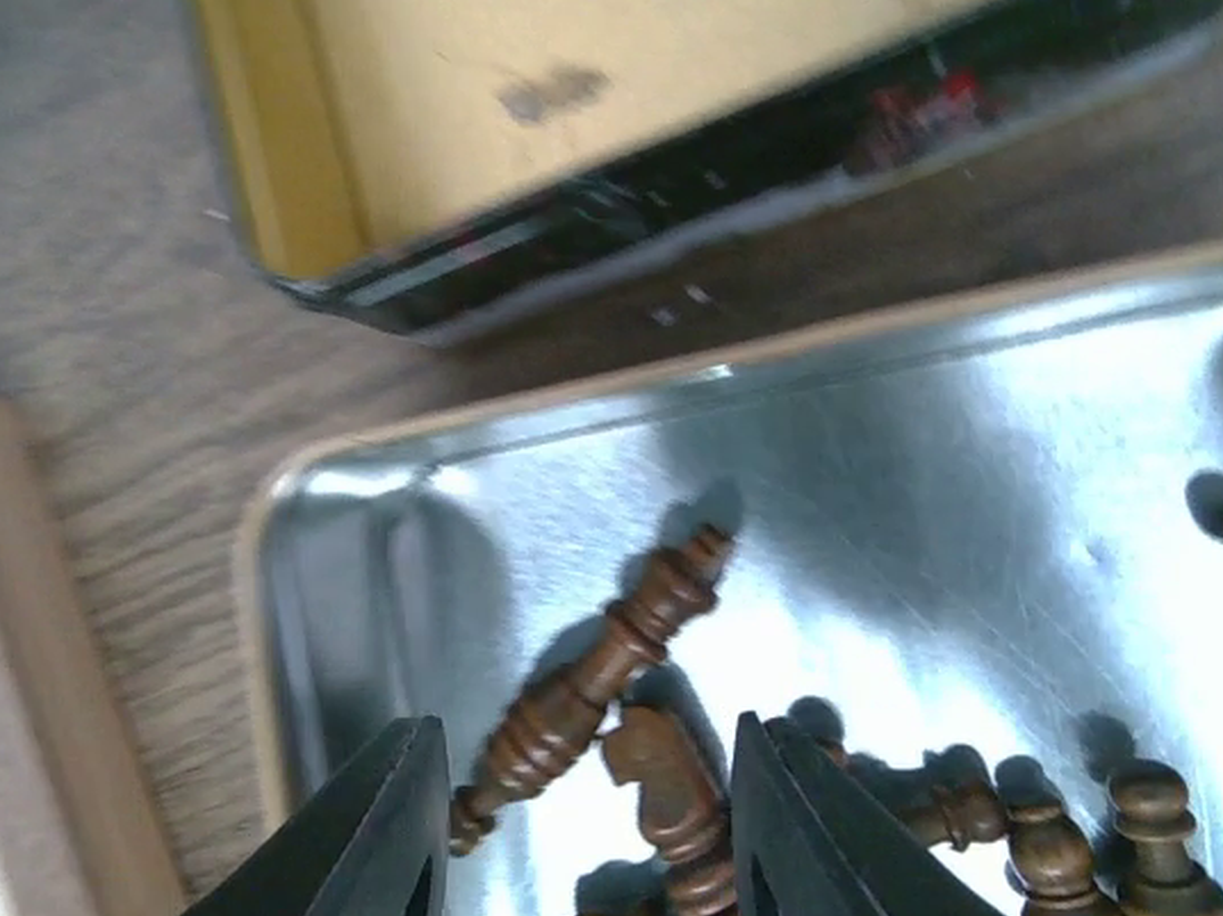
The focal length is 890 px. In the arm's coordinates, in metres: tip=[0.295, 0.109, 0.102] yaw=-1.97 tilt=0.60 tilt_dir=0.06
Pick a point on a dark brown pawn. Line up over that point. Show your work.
Dark brown pawn: at (1174, 903)
Spot straight below the gripper: (711, 669)
Offset right in the picture: about 0.074 m
Offset up in the picture: about -0.031 m
Picture right, in the arm's axes = (cos(yaw), sin(yaw)) = (cos(-1.97), sin(-1.97)) = (-0.389, -0.921)
Picture up, in the arm's axes = (-sin(yaw), cos(yaw)) = (0.921, -0.389)
Move = offset right * picture right + offset up * picture up = 0.074 * (-0.389, -0.921) + (-0.031) * (0.921, -0.389) = (-0.057, -0.056) m
New position = tip + move = (0.295, 0.109) + (-0.057, -0.056) = (0.238, 0.053) m
Distance to move = sqrt((-0.057)^2 + (-0.056)^2) = 0.080 m
Lined up already (within 0.02 m)? 0.080 >= 0.02, so no
